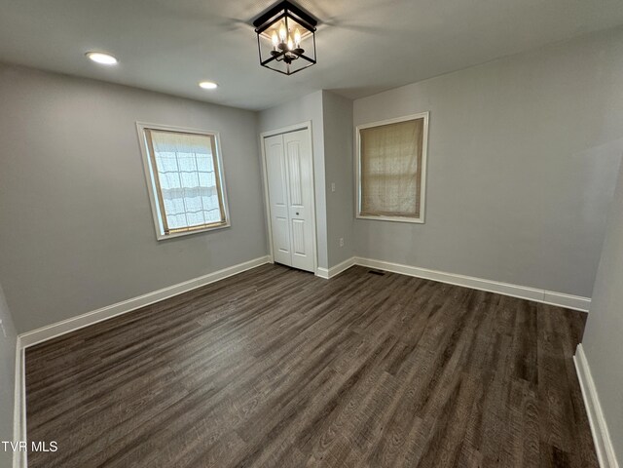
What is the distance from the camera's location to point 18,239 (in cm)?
213

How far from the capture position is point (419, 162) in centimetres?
309

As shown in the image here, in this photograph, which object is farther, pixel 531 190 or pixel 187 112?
pixel 187 112

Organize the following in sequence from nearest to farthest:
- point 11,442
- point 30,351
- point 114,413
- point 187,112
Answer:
point 11,442, point 114,413, point 30,351, point 187,112

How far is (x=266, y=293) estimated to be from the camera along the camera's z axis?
3.08 m

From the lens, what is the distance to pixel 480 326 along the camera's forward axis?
2221 millimetres

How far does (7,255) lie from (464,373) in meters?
3.79

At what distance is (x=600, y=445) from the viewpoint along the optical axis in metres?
1.19

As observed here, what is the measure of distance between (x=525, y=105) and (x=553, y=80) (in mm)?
248

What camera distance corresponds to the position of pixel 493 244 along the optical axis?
2746 mm

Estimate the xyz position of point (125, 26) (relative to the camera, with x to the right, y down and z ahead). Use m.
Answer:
(-1.26, -1.40, 1.64)

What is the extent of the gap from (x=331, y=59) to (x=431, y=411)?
283 cm

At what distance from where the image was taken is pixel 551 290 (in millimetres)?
2490

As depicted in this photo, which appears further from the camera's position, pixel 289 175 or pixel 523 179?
pixel 289 175

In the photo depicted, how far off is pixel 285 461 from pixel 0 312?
86.1 inches

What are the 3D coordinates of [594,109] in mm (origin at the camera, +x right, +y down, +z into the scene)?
(2441, -1071, 2102)

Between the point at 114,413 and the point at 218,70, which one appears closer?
the point at 114,413

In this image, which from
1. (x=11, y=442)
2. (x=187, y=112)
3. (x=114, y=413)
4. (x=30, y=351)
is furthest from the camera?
(x=187, y=112)

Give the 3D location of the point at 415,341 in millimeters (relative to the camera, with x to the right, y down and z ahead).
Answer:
(875, 908, 2055)

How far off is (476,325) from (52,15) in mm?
3865

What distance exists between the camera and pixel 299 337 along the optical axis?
2.18 m

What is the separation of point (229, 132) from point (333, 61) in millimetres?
1865

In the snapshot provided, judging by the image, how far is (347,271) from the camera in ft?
12.1
